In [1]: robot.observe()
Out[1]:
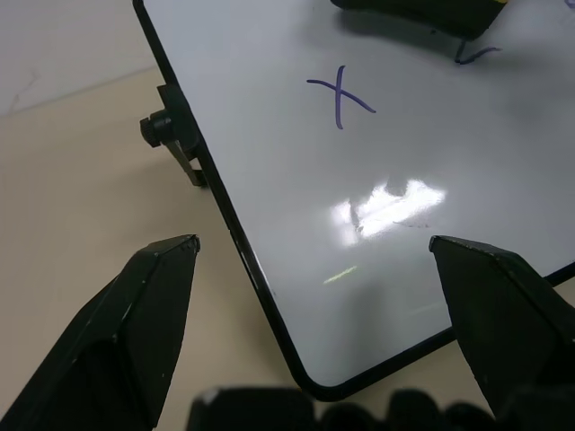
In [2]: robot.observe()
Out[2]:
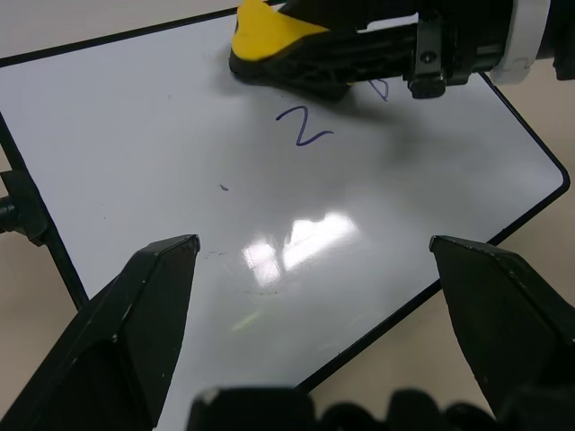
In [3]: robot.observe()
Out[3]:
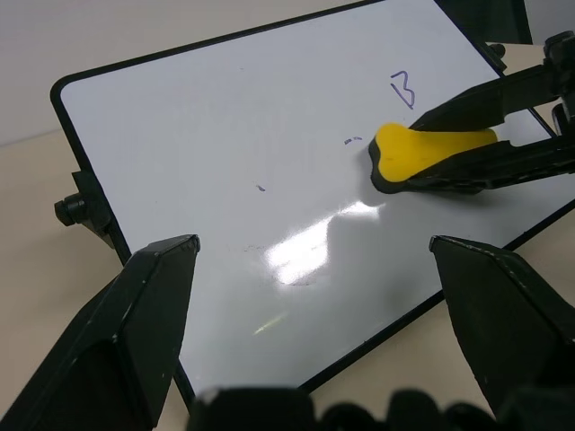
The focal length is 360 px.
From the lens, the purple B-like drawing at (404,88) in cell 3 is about 9 inches away.
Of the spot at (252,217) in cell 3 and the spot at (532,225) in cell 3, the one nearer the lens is the spot at (252,217) in cell 3.
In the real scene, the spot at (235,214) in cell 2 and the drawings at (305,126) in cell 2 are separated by 3 inches, point to point.
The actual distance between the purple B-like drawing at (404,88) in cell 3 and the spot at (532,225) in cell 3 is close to 5 inches.
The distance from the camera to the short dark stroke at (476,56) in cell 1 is 6 inches.
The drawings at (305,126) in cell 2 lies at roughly 8 inches from the camera.
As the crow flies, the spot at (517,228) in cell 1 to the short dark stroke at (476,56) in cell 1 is 3 inches.
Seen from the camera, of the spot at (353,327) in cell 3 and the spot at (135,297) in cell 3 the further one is the spot at (353,327) in cell 3.
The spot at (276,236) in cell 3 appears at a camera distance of 7 inches.
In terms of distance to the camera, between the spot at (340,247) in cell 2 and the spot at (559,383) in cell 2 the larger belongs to the spot at (340,247) in cell 2.
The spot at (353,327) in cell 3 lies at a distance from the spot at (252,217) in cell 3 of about 3 inches.
